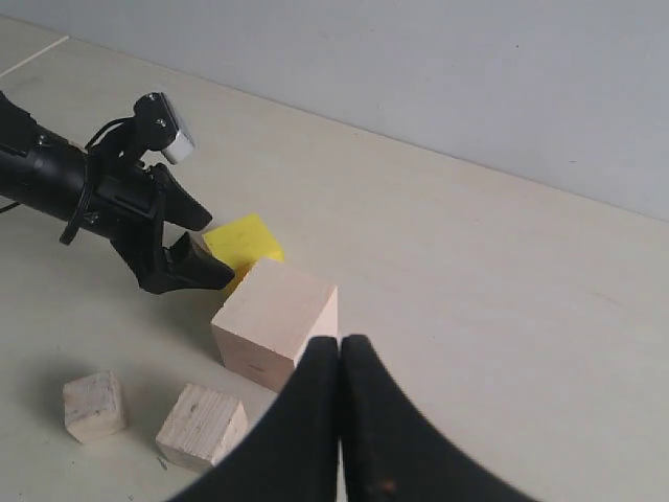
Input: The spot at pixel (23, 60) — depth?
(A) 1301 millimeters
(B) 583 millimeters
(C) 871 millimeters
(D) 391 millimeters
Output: (C)
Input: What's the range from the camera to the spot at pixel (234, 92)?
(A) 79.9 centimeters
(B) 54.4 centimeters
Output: (A)
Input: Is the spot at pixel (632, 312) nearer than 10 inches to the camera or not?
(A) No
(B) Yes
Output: (A)
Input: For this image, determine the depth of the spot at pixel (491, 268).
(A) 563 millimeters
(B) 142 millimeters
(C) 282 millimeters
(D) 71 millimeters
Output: (A)
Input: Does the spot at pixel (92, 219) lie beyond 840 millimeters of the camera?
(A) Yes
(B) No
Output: (B)
